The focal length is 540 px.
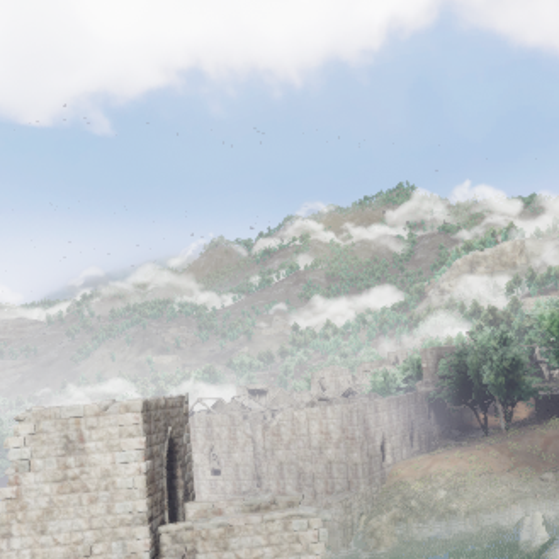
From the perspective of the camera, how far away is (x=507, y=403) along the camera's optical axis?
2019 inches

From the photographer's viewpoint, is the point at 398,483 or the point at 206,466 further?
the point at 206,466

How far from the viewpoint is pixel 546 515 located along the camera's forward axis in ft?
115

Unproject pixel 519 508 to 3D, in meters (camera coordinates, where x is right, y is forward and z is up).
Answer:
(17.72, 36.81, -17.17)

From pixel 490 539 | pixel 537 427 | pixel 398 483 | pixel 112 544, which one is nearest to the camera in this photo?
pixel 112 544

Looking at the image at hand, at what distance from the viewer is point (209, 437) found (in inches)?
2083

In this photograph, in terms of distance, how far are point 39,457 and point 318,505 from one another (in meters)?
31.3

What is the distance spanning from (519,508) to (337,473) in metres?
14.9

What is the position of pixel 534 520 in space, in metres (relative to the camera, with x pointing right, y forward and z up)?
(17.17, 33.34, -16.45)

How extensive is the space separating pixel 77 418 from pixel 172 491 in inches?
212

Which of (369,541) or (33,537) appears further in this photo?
(369,541)

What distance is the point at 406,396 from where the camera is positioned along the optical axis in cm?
5386

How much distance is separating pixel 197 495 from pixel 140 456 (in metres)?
37.2

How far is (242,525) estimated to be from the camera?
19.2 meters

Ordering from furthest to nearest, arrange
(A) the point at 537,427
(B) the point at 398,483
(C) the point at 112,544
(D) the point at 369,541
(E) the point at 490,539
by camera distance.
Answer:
(A) the point at 537,427, (B) the point at 398,483, (D) the point at 369,541, (E) the point at 490,539, (C) the point at 112,544

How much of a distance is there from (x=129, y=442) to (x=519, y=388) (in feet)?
140

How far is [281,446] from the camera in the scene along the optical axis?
48.0m

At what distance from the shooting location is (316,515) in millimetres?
18964

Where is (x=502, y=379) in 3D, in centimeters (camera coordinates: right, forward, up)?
(2255, 5150, -1041)

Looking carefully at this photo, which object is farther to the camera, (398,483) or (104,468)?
(398,483)

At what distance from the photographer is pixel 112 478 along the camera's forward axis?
19.0 m

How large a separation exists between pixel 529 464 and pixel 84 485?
38.2 m

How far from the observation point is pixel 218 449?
5213 centimetres
